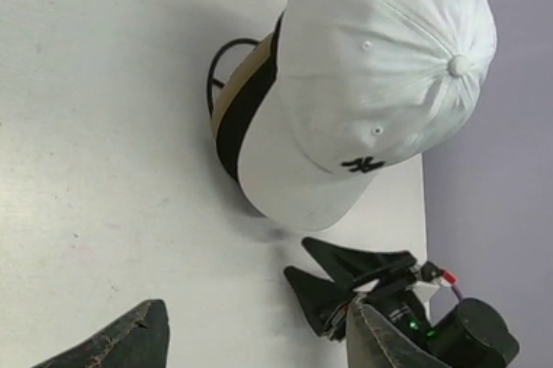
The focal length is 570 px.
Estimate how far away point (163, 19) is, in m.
0.540
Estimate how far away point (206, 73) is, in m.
0.577
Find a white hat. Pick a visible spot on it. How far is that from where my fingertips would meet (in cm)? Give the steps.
Where the fingertips would meet: pixel (255, 315), depth ≈ 14.9 cm
White hat: pixel (382, 47), depth ≈ 41.7 cm
Forward = object depth − fingertip depth = 41.7 − 14.9 = 26.8 cm
Right of the fingertips ≈ 8.3 cm
Down from the fingertips ≈ -16.7 cm
Straight-line distance = √(forward² + right² + down²) = √(26.8² + 8.3² + (-16.7)²) = 32.6 cm
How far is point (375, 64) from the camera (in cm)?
42.0
